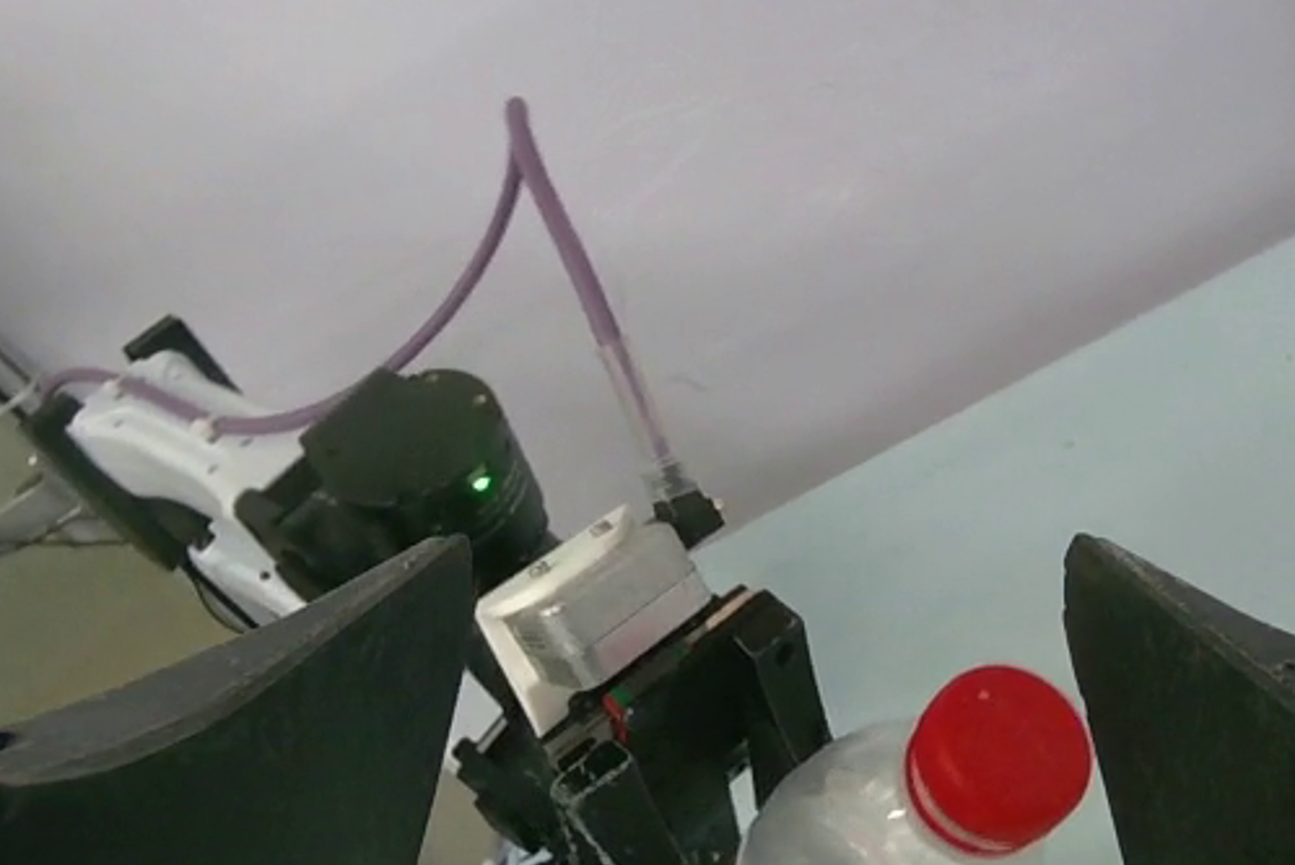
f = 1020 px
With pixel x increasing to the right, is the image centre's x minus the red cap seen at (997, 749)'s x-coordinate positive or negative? negative
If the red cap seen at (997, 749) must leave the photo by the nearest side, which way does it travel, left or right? right
